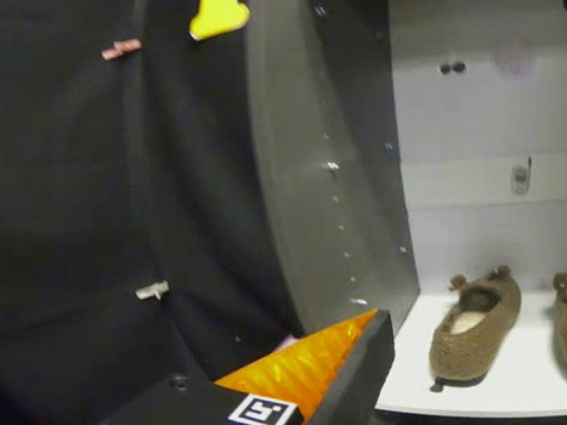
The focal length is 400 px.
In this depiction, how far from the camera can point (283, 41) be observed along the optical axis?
28.1cm

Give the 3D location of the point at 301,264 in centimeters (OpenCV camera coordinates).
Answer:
(1.2, 4.4, 30.4)

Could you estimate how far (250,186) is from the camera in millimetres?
857

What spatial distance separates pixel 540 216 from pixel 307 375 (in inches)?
18.04

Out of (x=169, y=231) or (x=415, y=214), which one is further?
(x=169, y=231)

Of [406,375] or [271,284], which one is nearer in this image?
[406,375]

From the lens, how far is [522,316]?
43.0 cm

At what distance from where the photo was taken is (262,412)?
0.300 ft

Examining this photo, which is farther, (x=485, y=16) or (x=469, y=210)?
(x=469, y=210)

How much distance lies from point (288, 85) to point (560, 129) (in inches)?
13.61

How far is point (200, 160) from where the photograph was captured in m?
0.903

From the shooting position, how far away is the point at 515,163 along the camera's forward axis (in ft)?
1.422

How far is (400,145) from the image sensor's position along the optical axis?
1.678ft

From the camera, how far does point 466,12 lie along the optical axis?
40.5 centimetres

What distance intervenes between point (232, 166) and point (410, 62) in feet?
1.624

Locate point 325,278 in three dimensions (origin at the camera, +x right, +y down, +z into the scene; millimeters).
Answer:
(32, 62, 332)

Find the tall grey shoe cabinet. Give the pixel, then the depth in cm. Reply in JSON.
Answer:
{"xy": [323, 163], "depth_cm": 34.0}

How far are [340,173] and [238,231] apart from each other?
0.576 m
